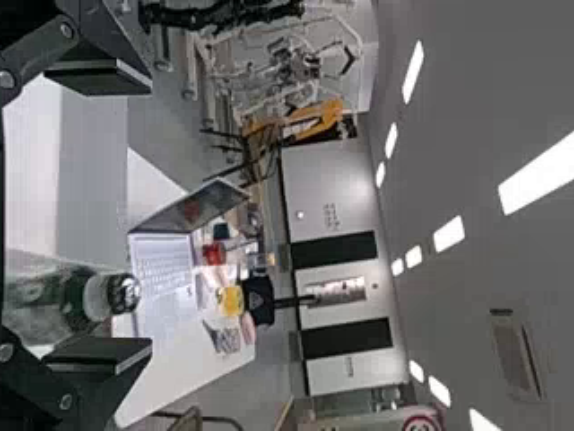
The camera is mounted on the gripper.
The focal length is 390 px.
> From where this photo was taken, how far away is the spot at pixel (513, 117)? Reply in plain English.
The camera is 2.77 meters from the spot at pixel (513, 117).
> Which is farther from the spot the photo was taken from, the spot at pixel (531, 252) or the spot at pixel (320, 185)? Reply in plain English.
The spot at pixel (320, 185) is farther.
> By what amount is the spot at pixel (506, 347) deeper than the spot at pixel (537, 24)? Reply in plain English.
Approximately 0.66 meters.
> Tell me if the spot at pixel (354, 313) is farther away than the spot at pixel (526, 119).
yes
